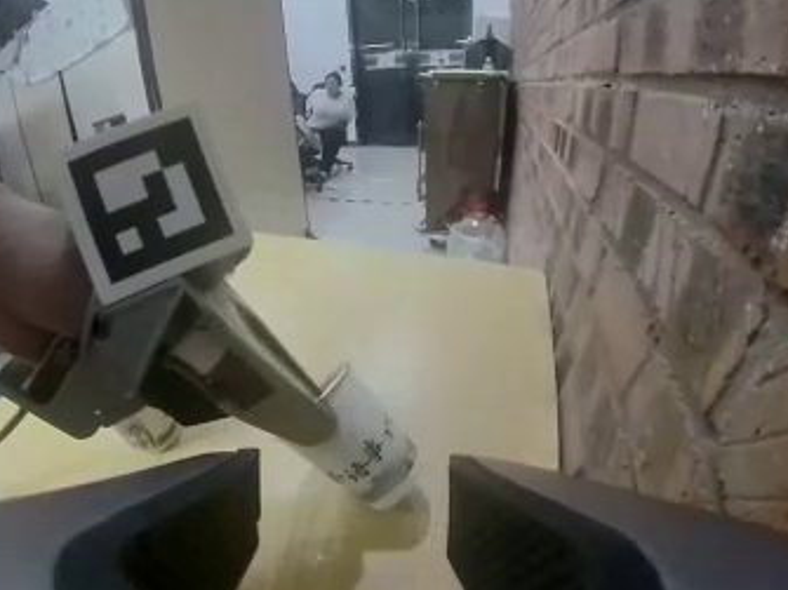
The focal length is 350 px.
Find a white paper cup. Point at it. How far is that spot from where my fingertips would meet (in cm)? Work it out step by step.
Where the fingertips would meet: pixel (332, 444), depth: about 10.7 cm
White paper cup: pixel (368, 457), depth: about 20.8 cm
Ahead = object depth - fingertip depth = 20.8 - 10.7 = 10.1 cm
Right of the fingertips: about 1.6 cm
Down from the fingertips: about 6.0 cm
Straight-line distance = sqrt(ahead^2 + right^2 + down^2) = sqrt(10.1^2 + 1.6^2 + 6.0^2) = 11.9 cm
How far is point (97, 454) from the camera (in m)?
0.285
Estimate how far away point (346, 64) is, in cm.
491.6
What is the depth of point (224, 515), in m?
0.074
